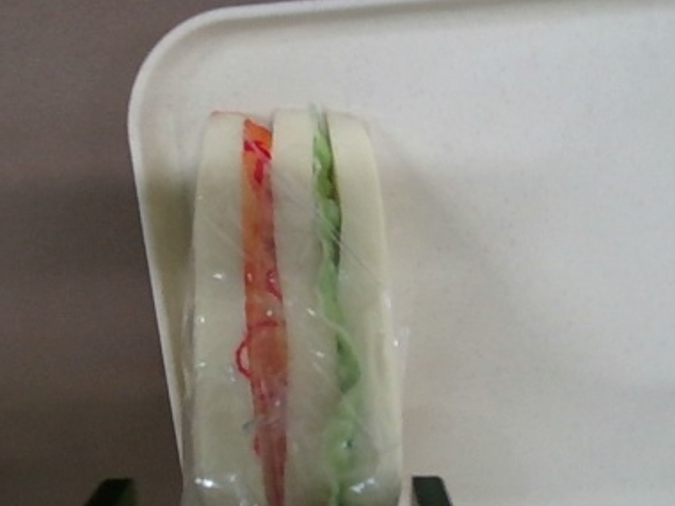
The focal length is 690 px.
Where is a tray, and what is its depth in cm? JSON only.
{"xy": [651, 171], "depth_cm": 20.1}
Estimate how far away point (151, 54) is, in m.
0.203
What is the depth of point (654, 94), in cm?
19.6
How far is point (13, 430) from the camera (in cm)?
24.6
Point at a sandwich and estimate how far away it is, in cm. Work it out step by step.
Position in the image: (292, 414)
Edges: (187, 402), (398, 402)
Size in pixels = 398 - 187 = 211 px
Real size ≈ 4.7 cm
Depth = focal length · real size / size in pixels = 690 · 4.7 / 211 = 15.4 cm
